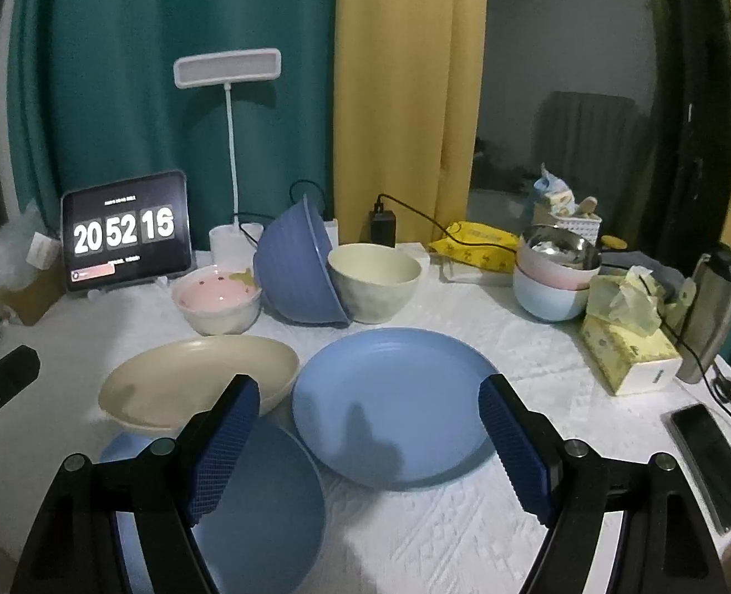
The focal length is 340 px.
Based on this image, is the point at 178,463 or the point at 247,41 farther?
the point at 247,41

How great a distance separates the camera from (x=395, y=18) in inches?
13.82

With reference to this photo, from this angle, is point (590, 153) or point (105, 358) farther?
point (590, 153)

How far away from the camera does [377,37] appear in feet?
1.222

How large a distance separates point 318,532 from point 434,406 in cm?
15.9

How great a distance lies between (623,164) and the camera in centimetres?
87.3

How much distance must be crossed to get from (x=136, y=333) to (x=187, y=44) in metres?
0.464

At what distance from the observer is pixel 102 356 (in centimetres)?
33.2

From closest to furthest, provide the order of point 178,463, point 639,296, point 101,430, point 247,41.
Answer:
1. point 178,463
2. point 101,430
3. point 639,296
4. point 247,41

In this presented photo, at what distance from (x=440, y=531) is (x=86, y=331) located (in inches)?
19.52

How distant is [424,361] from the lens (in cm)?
35.1

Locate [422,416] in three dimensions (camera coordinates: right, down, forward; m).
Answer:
(0.051, 0.109, 0.293)

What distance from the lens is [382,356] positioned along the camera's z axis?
357 millimetres

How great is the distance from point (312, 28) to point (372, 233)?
0.356 m

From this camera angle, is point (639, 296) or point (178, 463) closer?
point (178, 463)

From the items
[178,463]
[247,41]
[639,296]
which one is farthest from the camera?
[247,41]

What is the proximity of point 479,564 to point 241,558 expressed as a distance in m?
0.163

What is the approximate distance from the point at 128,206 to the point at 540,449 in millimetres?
615

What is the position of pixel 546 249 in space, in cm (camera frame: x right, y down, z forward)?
(24.9, -6.4, 42.1)

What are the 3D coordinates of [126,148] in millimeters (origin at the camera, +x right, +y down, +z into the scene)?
(-438, -265, 466)

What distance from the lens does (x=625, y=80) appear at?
0.703 m

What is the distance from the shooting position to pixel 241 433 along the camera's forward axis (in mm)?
97

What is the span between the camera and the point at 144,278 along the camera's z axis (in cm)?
47.5
